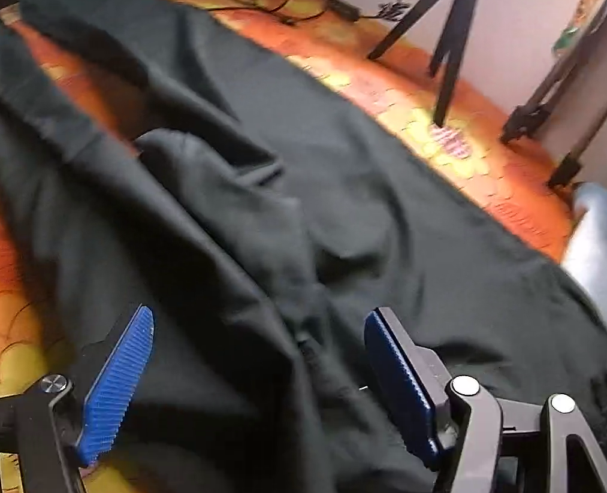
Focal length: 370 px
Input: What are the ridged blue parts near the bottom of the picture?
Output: They are the pads on the gripper's two fingers.
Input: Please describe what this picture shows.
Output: A gripper with two blue-padded fingers is held over a dark, crumpled piece of clothing that lies on a bright orange and yellow floral surface, with black stand legs in the background.
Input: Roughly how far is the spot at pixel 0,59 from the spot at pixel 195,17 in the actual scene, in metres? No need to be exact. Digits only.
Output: 0.23
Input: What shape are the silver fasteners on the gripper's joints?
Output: The silver fasteners are round.
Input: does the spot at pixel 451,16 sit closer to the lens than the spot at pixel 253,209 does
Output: no
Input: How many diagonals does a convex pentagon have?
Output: A convex pentagon has five diagonals.
